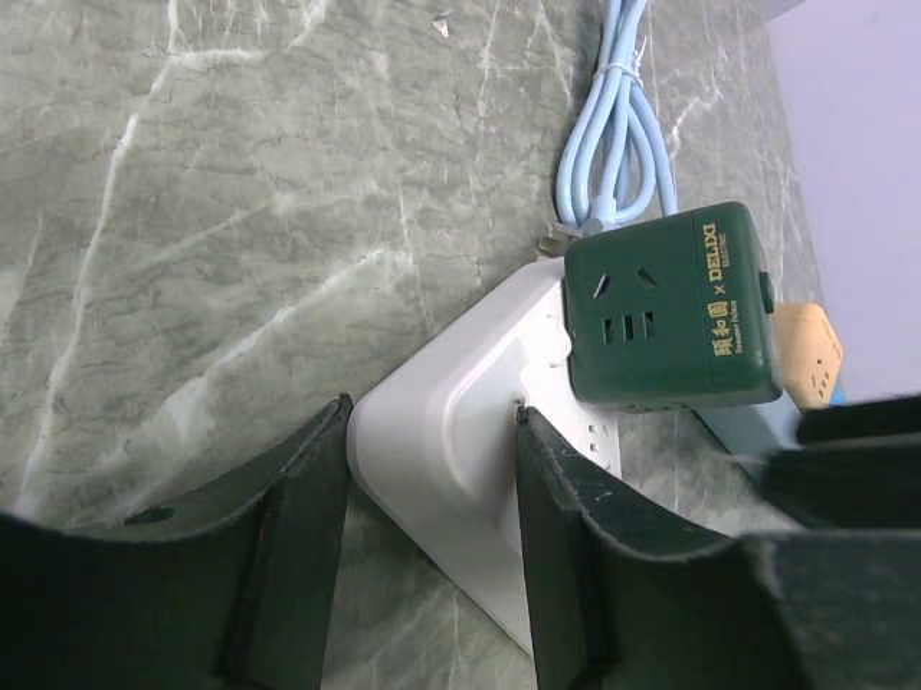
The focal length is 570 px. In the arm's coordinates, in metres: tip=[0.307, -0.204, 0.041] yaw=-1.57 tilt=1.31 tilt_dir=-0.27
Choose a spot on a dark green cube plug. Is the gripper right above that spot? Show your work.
Dark green cube plug: at (669, 298)
Going straight down, the gripper lands at: (436, 415)
Offset right in the image ≈ 0.051 m
Offset up in the image ≈ 0.037 m
Image right, in the arm's axes = (cos(yaw), sin(yaw)) = (cos(-1.57), sin(-1.57)) = (0.001, -1.000)
Image up, in the arm's axes = (-sin(yaw), cos(yaw)) = (1.000, 0.001)
Move = offset right × image right + offset up × image up = 0.051 × (0.001, -1.000) + 0.037 × (1.000, 0.001) = (0.037, -0.051) m
Goal = tip + move = (0.307, -0.204) + (0.037, -0.051) = (0.344, -0.255) m
Length of the move = √(0.037² + (-0.051)²) = 0.063 m
Lined up (within 0.02 m)? 0.063 ≥ 0.02, so no
